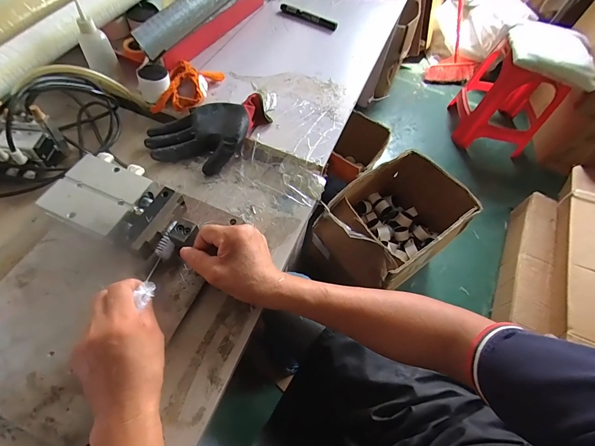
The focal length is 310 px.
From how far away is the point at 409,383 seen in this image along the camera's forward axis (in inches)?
18.48

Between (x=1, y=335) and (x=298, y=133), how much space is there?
48.8 centimetres

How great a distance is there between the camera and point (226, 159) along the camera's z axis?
513 mm

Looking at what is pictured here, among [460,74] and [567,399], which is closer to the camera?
[567,399]

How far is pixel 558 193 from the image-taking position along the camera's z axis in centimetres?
147.3

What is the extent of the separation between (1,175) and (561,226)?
167.0cm

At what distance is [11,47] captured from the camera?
49.1 cm

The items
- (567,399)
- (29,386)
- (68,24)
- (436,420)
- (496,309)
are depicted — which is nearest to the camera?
(567,399)

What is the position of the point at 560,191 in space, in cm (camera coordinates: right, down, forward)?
(125.4, -14.9, 147.4)

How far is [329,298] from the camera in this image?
14.50 inches

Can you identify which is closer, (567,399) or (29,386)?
(567,399)

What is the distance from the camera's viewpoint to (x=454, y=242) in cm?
127.9

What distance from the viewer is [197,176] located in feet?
1.67

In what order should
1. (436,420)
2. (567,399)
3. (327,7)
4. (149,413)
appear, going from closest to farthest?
(567,399), (149,413), (436,420), (327,7)

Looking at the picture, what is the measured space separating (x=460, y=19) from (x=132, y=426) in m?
2.55

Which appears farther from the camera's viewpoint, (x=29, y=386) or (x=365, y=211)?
(x=365, y=211)

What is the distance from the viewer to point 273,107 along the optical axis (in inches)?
22.93

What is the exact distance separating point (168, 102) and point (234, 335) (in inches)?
16.68

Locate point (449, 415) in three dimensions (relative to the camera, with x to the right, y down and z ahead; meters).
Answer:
(0.219, 0.276, 0.445)

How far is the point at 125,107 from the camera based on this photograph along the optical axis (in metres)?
0.57

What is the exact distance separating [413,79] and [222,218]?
1.96m

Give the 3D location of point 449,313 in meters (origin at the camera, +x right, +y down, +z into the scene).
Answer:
(0.177, 0.105, 0.360)

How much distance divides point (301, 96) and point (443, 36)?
81.55 inches
